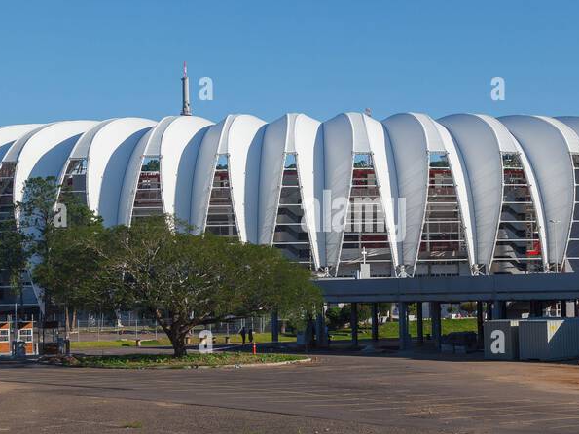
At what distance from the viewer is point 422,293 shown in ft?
244

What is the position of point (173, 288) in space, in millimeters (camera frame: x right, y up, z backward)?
(-6590, -4109, -59709)

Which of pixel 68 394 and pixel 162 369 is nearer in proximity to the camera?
pixel 68 394

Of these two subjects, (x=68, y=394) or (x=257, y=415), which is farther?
(x=68, y=394)

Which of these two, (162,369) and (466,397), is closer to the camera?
(466,397)

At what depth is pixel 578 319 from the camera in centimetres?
6158

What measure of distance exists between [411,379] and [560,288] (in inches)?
936

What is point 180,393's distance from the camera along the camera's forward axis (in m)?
40.2

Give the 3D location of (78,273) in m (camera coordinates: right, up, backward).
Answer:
(-12.06, -3.29, -60.24)

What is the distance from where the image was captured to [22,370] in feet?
182

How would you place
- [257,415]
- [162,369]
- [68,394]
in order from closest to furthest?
[257,415] < [68,394] < [162,369]

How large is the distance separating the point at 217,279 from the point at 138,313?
5.66 m

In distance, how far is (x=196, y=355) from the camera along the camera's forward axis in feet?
201

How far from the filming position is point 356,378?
47498 millimetres

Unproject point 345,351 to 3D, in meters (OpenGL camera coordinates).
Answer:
(4.05, -9.69, -74.10)

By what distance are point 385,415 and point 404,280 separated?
44.4 metres

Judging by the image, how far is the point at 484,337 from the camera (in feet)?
222

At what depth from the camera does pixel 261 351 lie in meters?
72.8

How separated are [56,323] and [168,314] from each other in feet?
54.1

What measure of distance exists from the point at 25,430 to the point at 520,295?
46.7 meters

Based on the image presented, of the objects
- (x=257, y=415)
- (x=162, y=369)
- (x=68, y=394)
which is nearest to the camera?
(x=257, y=415)

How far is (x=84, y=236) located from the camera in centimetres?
6253

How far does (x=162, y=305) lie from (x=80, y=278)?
4912 mm
